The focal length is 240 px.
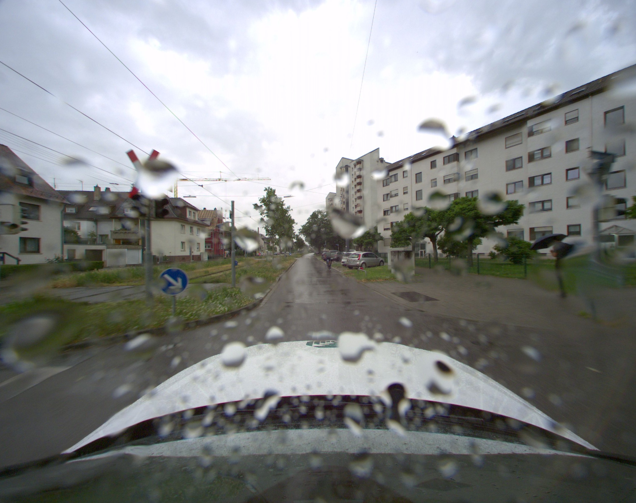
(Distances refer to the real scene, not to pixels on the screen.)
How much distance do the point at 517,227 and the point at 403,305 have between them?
96.8 ft

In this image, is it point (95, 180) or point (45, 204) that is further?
point (45, 204)

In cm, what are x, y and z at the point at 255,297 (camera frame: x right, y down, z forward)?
(-205, 143, 727)

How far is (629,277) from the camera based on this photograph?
977 centimetres

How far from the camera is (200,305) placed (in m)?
5.43

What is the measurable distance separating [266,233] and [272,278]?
7.40 m

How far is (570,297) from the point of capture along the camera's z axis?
23.1ft

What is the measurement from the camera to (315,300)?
746 cm

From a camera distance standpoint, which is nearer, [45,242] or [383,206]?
[45,242]

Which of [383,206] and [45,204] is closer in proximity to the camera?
[45,204]

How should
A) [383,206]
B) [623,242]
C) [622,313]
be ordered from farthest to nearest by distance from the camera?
[383,206]
[623,242]
[622,313]

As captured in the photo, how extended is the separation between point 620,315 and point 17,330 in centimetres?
1275

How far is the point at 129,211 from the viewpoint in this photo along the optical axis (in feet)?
120

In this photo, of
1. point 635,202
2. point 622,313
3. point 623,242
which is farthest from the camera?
point 623,242

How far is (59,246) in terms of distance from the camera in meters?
22.1

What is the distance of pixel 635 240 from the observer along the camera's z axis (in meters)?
20.0

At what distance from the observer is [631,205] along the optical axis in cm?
1293

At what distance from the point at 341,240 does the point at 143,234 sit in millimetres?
53963

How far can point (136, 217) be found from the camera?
34439mm

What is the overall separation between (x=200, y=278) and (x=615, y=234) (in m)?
32.6

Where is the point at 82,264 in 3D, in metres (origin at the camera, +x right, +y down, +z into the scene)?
(-21.02, 1.22, 20.83)

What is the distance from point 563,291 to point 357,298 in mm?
6297

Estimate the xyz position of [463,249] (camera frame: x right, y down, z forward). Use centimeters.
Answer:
(1341, -4, 2267)
